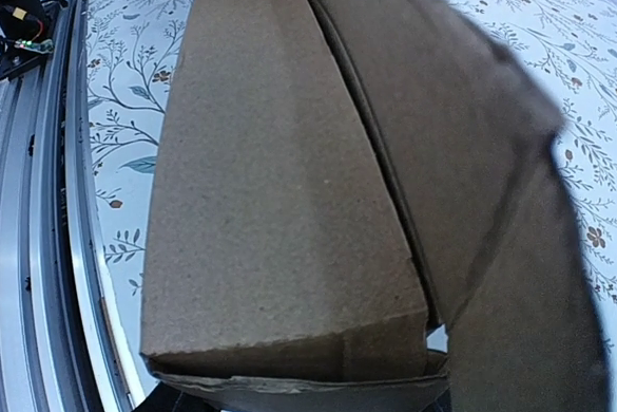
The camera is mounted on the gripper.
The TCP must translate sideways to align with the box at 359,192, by 0.010 m right.
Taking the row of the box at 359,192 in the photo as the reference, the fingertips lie below it.
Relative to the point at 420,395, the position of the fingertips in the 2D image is higher.
